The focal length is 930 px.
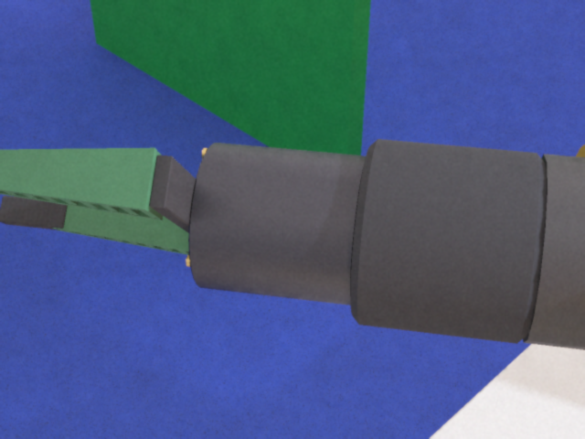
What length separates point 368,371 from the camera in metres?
1.48

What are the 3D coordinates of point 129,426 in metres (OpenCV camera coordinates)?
(-0.244, 0.309, 1.396)

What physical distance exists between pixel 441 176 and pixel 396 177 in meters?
0.02

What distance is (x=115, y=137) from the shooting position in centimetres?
196.9

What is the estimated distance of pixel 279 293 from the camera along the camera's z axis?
0.36 meters

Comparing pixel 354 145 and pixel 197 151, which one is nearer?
pixel 354 145

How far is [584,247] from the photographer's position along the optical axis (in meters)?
0.32

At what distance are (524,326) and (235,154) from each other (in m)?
0.13

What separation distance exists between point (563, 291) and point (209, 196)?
133 mm

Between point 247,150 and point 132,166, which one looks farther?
point 247,150

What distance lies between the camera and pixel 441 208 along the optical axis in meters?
0.33

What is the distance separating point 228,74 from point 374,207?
162.5 cm

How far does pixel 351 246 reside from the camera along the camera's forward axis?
13.49 inches

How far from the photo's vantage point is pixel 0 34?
2305 millimetres

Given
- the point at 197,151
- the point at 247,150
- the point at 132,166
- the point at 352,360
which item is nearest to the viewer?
the point at 132,166

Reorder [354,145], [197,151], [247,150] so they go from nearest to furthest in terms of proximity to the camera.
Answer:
[247,150] < [354,145] < [197,151]

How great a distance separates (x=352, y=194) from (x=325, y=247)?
0.072 feet

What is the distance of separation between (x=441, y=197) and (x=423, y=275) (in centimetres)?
2.9

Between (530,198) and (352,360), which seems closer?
(530,198)

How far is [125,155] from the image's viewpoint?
325mm

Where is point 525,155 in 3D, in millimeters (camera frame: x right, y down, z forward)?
(87, -24, 349)

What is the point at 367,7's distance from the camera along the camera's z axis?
1.60 m

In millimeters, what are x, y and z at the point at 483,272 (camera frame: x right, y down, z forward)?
(67, 19, 329)
